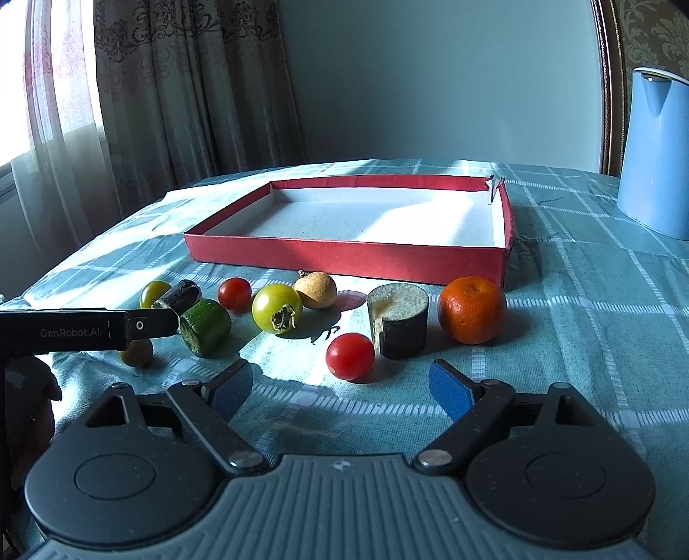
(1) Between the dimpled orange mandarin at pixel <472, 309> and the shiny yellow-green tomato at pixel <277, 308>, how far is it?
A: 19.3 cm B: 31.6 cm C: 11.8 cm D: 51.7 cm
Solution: C
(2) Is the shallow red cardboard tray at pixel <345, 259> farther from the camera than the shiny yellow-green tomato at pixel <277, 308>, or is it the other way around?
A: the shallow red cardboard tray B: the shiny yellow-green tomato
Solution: A
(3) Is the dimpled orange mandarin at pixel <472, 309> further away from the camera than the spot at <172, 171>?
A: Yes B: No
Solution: B
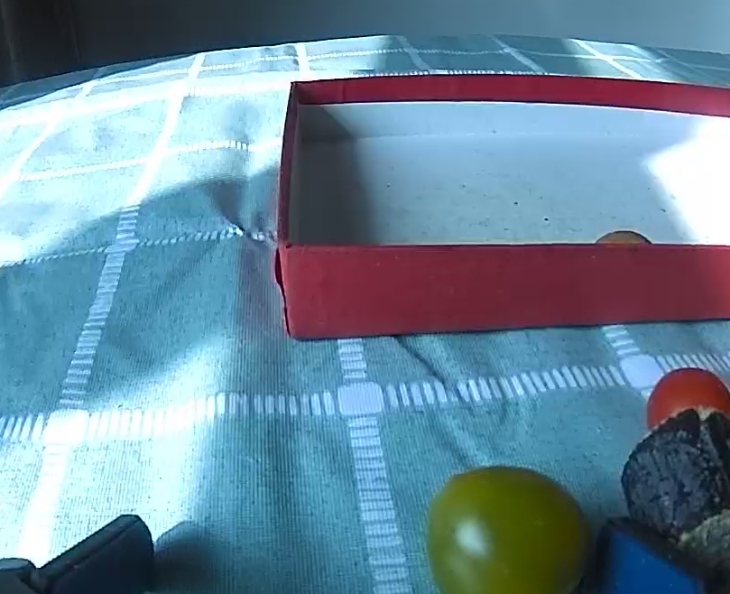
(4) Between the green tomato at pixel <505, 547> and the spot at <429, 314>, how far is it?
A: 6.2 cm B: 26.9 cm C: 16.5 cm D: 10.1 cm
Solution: D
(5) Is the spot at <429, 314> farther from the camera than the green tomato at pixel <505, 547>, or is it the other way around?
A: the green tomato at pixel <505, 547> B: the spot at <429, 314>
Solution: B
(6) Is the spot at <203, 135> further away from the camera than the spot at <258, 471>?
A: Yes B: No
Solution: A
